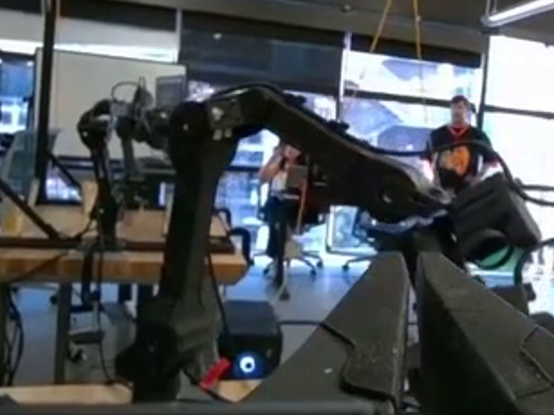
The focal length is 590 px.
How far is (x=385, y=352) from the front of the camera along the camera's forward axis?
68mm

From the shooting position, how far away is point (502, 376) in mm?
62

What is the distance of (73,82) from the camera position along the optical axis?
3298mm

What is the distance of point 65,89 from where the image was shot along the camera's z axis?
3285 mm

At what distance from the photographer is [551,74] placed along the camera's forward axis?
3728mm

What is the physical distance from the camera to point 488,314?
7.6 cm

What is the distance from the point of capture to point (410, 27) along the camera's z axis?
151.77 inches

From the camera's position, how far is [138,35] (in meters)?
3.762
